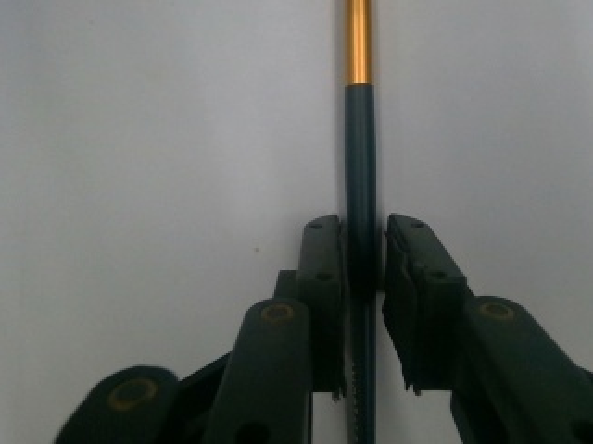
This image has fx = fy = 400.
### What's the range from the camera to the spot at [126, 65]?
11.3 cm

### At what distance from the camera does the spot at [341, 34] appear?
10.8 cm

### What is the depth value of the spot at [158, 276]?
11.5 cm

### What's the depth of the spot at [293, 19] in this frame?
10.9 cm

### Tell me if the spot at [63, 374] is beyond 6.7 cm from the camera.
yes

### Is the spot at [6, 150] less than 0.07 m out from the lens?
no

